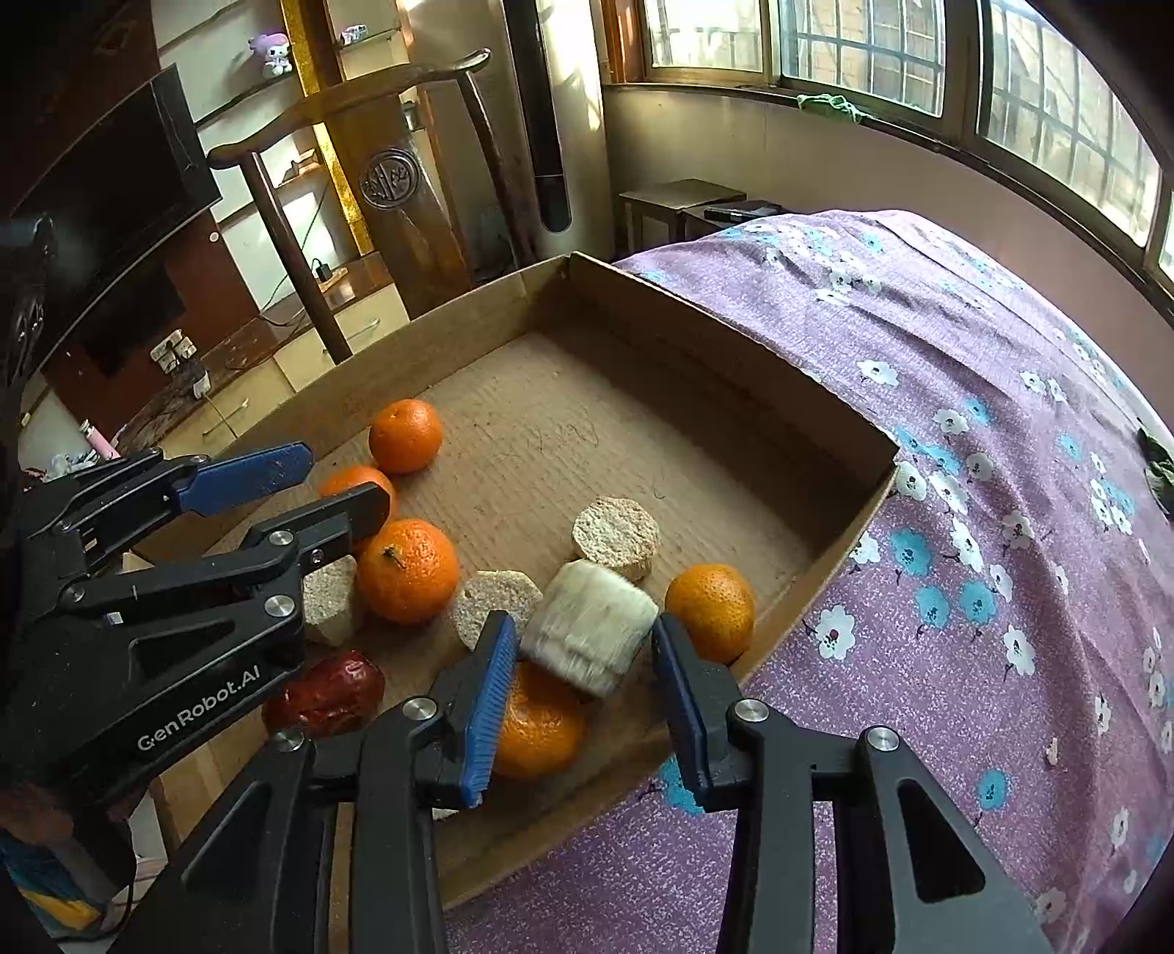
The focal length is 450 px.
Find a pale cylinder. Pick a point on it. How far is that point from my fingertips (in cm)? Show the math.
Where the fingertips would meet: at (584, 630), depth: about 12.9 cm
Pale cylinder: at (591, 624), depth: about 11.8 cm
Ahead = object depth - fingertip depth = 11.8 - 12.9 = -1.1 cm
Right of the fingertips: about 0.2 cm
Down from the fingertips: about -0.5 cm
Distance = sqrt(ahead^2 + right^2 + down^2) = sqrt((-1.1)^2 + 0.2^2 + (-0.5)^2) = 1.2 cm
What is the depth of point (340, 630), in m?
0.143
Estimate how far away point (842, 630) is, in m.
0.144
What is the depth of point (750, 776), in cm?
6.1
